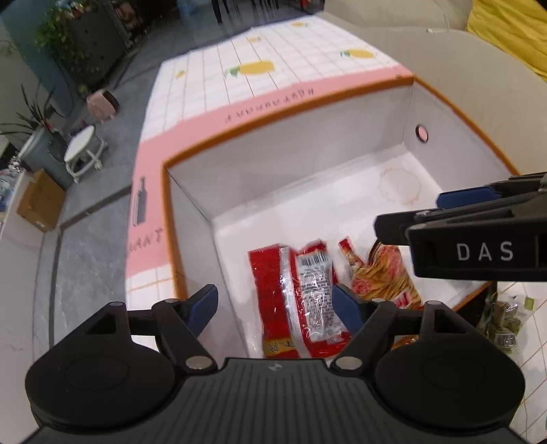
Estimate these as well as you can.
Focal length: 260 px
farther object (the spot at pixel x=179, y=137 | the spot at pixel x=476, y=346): The spot at pixel x=179, y=137.
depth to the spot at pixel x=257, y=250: 274 millimeters.
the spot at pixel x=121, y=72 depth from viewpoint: 2088 millimeters.
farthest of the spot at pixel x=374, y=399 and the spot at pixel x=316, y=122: The spot at pixel x=316, y=122.
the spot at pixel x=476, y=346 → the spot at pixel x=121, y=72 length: 3239 millimeters.
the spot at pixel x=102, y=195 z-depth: 1037 millimeters.
